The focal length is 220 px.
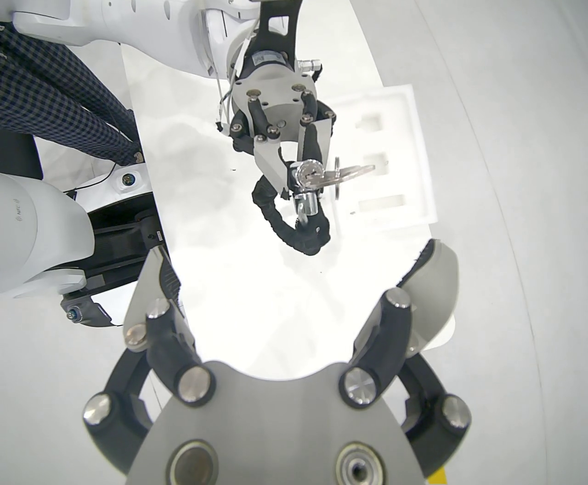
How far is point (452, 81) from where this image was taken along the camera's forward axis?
109.7cm

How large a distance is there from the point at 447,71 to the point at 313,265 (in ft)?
4.504

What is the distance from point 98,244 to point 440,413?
1.026 meters

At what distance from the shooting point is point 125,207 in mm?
765

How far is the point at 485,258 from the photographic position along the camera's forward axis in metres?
1.051

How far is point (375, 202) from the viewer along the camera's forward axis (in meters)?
0.469

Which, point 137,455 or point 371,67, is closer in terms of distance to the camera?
point 137,455

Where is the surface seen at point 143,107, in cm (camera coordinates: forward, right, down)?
(53.7, -36.9, -31.5)

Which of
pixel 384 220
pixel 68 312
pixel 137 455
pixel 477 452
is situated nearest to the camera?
pixel 137 455

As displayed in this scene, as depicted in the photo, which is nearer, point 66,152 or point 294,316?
point 294,316

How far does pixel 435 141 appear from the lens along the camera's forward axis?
1094 mm

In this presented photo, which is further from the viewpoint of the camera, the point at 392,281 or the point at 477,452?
the point at 477,452

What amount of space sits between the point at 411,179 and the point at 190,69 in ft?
1.466

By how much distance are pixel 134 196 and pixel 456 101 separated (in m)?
1.565

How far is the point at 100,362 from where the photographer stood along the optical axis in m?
1.198

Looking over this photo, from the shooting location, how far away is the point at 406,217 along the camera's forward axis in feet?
1.514

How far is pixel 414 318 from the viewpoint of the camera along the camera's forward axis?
0.240 feet

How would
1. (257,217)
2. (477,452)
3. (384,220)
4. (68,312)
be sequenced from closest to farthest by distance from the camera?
(384,220) → (257,217) → (68,312) → (477,452)

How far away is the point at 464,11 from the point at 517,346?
1.881 meters

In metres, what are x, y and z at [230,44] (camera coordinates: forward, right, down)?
(0.231, -0.064, -0.205)

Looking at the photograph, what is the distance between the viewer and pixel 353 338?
496 millimetres

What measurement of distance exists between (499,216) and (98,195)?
1.771m

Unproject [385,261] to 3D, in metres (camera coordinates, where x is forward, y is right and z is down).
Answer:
(0.495, 0.220, 0.068)
